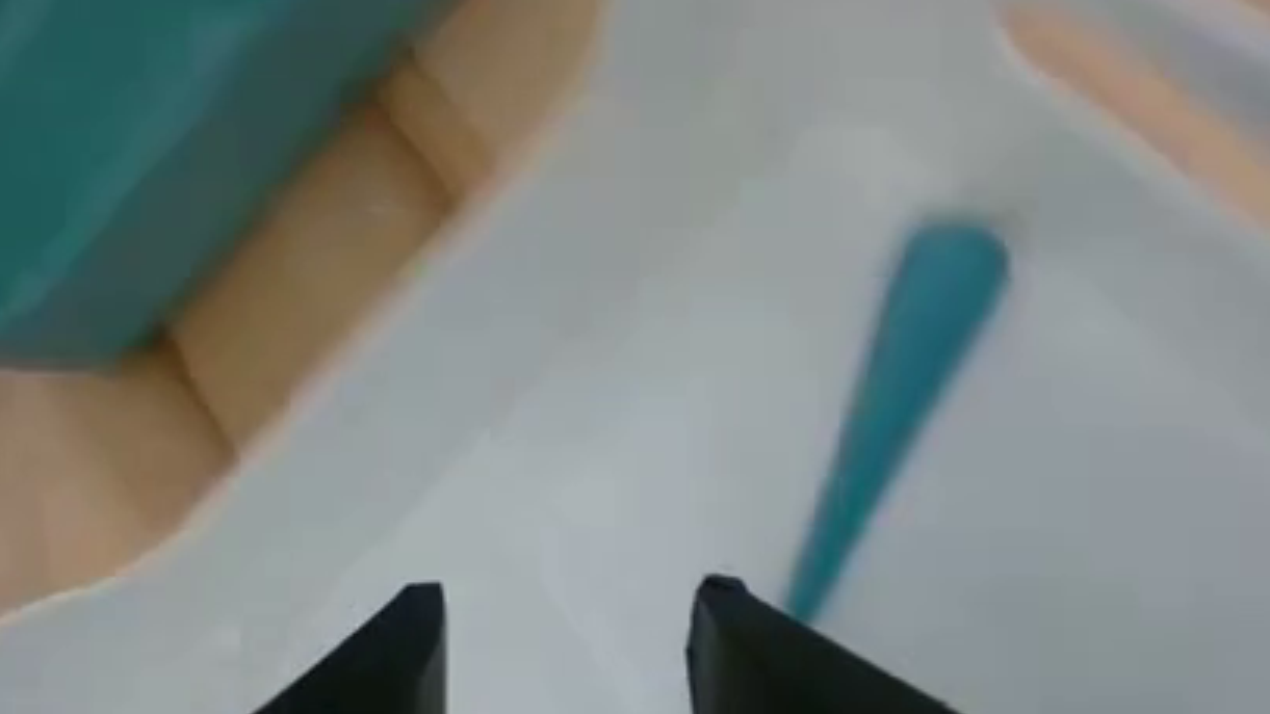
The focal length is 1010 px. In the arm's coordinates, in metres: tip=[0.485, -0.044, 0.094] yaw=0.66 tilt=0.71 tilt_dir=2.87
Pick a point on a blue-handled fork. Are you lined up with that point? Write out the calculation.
Blue-handled fork: at (819, 581)
Going straight down, the gripper lands at: (758, 628)
Error right in the picture: about 0.011 m
Error up in the picture: about 0.008 m
Picture right, in the arm's axes = (cos(yaw), sin(yaw)) = (cos(0.66), sin(0.66)) = (0.790, 0.613)
Picture up, in the arm's axes = (-sin(yaw), cos(yaw)) = (-0.613, 0.790)
Move = error right * picture right + error up * picture up = 0.011 * (0.790, 0.613) + 0.008 * (-0.613, 0.790) = (0.004, 0.013) m
New position = tip + move = (0.485, -0.044) + (0.004, 0.013) = (0.489, -0.031) m
Distance to move = sqrt(0.004^2 + 0.013^2) = 0.014 m
Lined up (within 0.02 m)? 0.014 < 0.02, so yes
